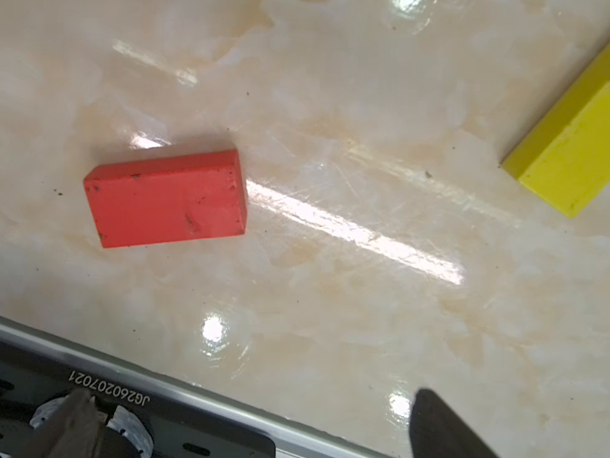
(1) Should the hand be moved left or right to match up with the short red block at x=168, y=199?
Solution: Confirmed: left.
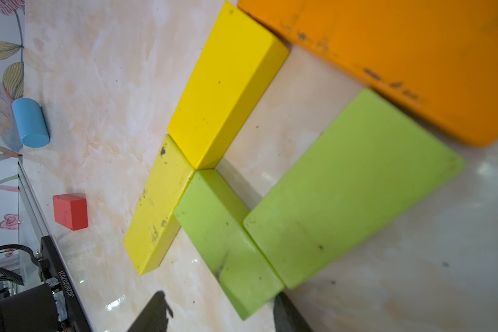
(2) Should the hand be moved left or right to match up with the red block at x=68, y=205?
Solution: Confirmed: left.
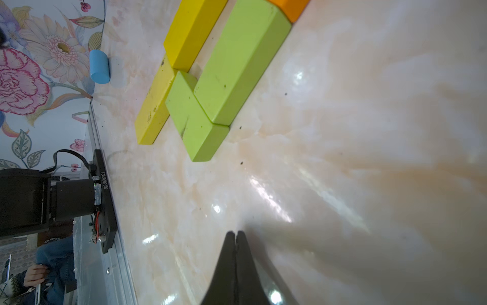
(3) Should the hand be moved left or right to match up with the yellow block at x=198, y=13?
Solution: Confirmed: left.
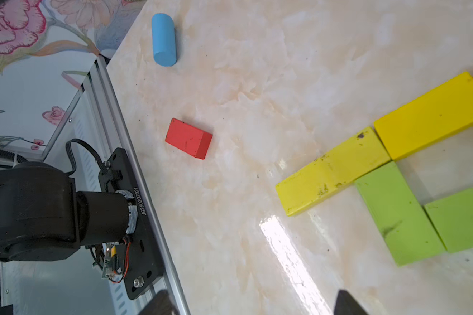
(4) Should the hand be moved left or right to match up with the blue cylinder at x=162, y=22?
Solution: Confirmed: left.
